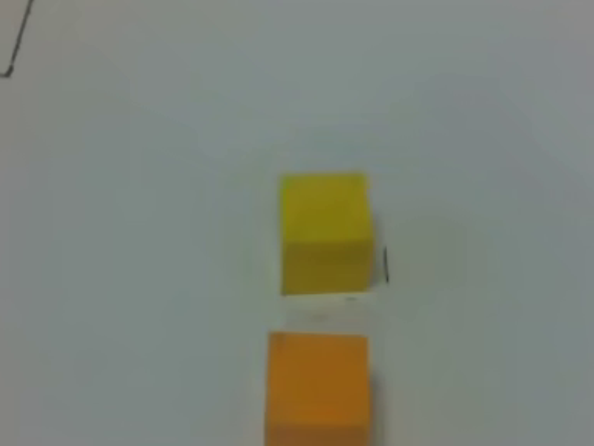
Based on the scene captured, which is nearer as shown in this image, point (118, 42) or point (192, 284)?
point (192, 284)

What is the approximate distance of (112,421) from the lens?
0.383 meters

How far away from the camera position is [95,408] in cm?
38.7

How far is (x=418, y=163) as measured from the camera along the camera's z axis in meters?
0.483

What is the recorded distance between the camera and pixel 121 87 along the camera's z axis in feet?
1.712

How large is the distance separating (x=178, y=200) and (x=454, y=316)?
148 mm

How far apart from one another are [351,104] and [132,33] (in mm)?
141

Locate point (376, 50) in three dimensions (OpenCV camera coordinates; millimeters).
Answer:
(46, -99, 543)

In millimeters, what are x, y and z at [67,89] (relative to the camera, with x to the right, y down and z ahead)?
(-127, -74, 521)

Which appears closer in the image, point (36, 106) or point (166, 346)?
point (166, 346)

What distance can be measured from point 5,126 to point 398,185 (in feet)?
0.691

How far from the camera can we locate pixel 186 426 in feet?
1.251

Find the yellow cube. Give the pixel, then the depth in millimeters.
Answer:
[324, 231], 404 millimeters

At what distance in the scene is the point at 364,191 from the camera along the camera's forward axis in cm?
42.1

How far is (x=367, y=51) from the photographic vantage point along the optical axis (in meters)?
0.542

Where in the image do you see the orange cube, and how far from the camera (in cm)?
(317, 397), 35.3 cm

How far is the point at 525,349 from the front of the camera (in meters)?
0.407

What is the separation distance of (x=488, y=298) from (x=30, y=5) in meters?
0.330
